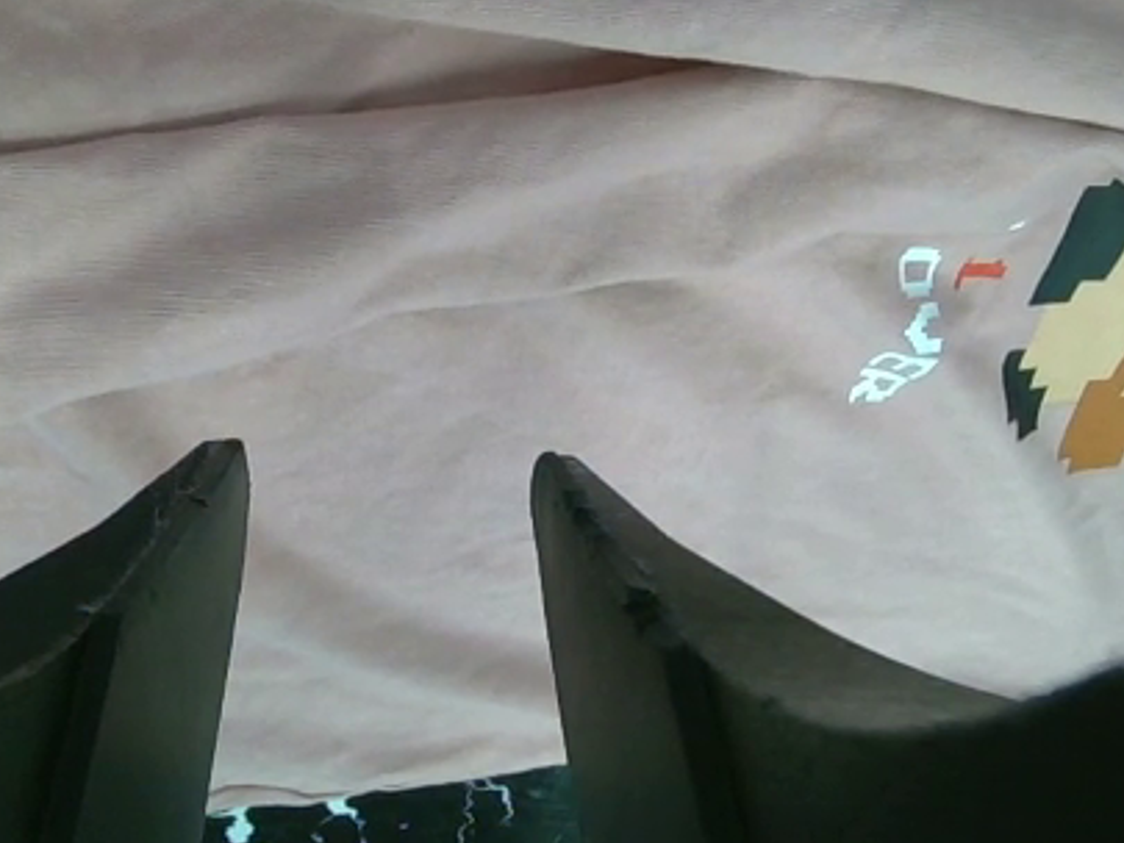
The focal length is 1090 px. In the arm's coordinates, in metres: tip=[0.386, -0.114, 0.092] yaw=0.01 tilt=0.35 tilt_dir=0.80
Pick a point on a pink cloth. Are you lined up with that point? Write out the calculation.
Pink cloth: pixel (26, 117)
Going straight down, the gripper lands at: (316, 257)
Offset right in the picture: about -0.046 m
Offset up in the picture: about 0.026 m
Picture right, in the arm's axes = (cos(yaw), sin(yaw)) = (cos(0.01), sin(0.01)) = (1.000, 0.010)
Picture up, in the arm's axes = (-sin(yaw), cos(yaw)) = (-0.010, 1.000)
Move = offset right * picture right + offset up * picture up = -0.046 * (1.000, 0.010) + 0.026 * (-0.010, 1.000) = (-0.046, 0.026) m
Goal = tip + move = (0.386, -0.114) + (-0.046, 0.026) = (0.340, -0.088) m
Length of the move = sqrt((-0.046)^2 + 0.026^2) = 0.053 m
Lined up (within 0.02 m)? 0.053 >= 0.02, so no
